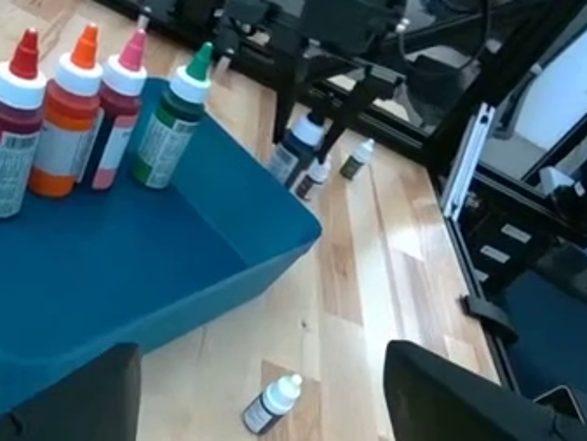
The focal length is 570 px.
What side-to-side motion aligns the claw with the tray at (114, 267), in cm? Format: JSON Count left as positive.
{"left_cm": 8.1}
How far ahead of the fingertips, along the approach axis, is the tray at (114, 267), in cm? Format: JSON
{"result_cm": 26.5}
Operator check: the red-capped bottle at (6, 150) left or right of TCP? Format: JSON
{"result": "left"}
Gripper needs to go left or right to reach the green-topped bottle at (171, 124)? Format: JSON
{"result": "left"}
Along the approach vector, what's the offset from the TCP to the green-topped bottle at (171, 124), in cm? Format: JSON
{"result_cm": 33.3}
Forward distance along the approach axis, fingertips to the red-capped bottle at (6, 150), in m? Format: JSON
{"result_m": 0.233}
